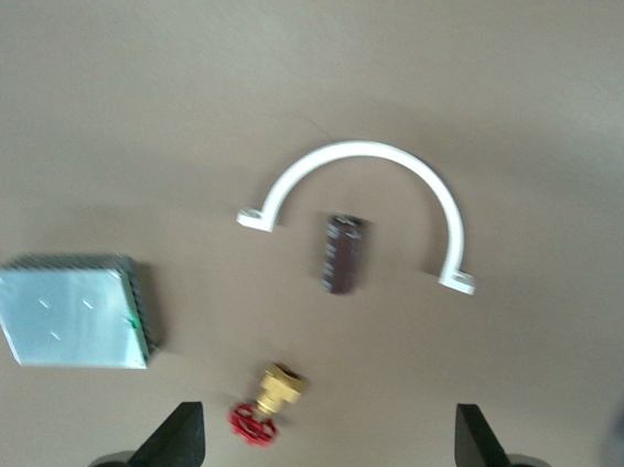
Prompt: Tell me the move, in the camera's own directions (left/right, up/down, forward/back), that brings the red handle at 254,426 to where the brown electrolytic capacitor at 343,252 is. In m, please. A rough figure will do. Count right and down and forward as positive. Format: JSON
Response: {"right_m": 0.09, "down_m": -0.17, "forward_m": -0.07}

Prompt: Given that the flat grey metal box at 75,312 won't move, must the brown electrolytic capacitor at 343,252 go left or right to reach it? Format: JSON
Response: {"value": "left"}

Prompt: In the image, should the flat grey metal box at 75,312 move up or down to reach the red handle at 254,426? Format: JSON
Response: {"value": "down"}

